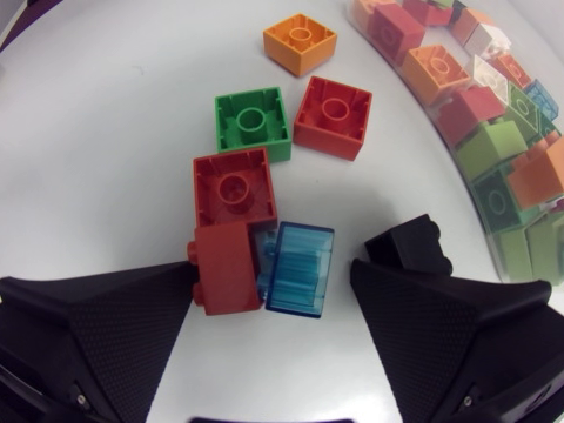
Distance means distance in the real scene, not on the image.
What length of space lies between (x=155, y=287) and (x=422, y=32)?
0.164 meters

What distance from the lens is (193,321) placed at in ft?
0.367

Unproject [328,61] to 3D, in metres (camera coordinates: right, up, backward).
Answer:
(0.030, 0.095, -0.150)

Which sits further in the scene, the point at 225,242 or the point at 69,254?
the point at 69,254

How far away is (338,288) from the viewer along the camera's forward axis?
0.116 meters

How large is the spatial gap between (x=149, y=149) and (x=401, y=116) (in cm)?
14.6

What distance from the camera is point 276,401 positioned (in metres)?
0.102

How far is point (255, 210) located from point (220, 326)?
0.055m

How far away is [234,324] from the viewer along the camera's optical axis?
0.112 m

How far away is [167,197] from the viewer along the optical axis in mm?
127

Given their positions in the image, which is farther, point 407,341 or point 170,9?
point 170,9

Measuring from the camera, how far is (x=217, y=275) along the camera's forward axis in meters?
0.088

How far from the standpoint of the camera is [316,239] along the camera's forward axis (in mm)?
91

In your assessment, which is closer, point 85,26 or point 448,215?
point 448,215

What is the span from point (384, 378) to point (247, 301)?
8.2 centimetres

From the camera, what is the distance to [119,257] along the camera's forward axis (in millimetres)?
119

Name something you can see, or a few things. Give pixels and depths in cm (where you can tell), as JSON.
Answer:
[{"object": "orange brick", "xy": [301, 42], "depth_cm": 13.1}, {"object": "tipped red brick", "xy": [226, 273], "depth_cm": 8.8}, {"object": "clear blue brick", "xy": [301, 269]}, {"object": "upright red brick", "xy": [233, 187], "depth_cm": 11.2}, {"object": "green brick", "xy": [254, 123], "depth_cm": 12.4}]

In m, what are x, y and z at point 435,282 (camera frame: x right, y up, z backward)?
(0.041, -0.019, -0.061)
